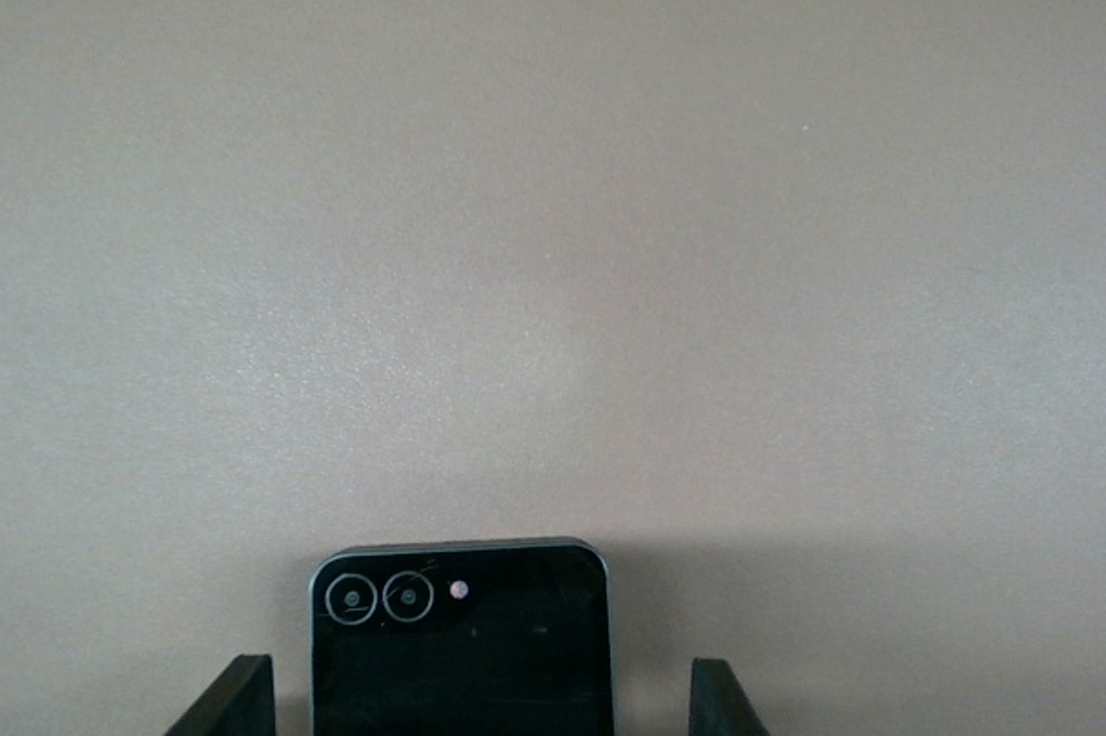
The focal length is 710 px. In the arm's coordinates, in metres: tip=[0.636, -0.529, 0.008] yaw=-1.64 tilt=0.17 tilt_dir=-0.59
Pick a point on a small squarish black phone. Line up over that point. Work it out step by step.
Small squarish black phone: pixel (467, 689)
Where the gripper would land: (484, 673)
Error right in the image ≈ -0.004 m
Error up in the image ≈ -0.002 m
Image right, in the arm's axes = (cos(yaw), sin(yaw)) = (cos(-1.64), sin(-1.64)) = (-0.069, -0.998)
Image up, in the arm's axes = (-sin(yaw), cos(yaw)) = (0.998, -0.069)
Move = error right × image right + error up × image up = -0.004 × (-0.069, -0.998) + (-0.002) × (0.998, -0.069) = (-0.002, 0.004) m
Target = tip + move = (0.636, -0.529) + (-0.002, 0.004) = (0.634, -0.525) m
Length of the move = √((-0.002)² + 0.004²) = 0.004 m
Lined up already (within 0.02 m)? 0.004 < 0.02, so yes
